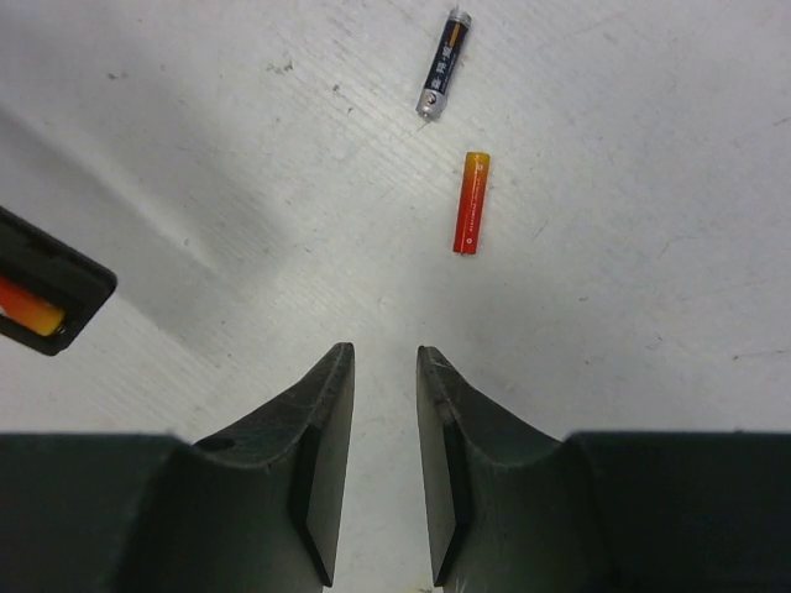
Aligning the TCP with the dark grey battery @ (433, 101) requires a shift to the right.
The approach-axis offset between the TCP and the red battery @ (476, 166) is nine centimetres.
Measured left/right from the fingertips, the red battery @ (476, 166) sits four centimetres to the right.
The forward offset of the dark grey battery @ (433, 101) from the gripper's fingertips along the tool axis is eleven centimetres.
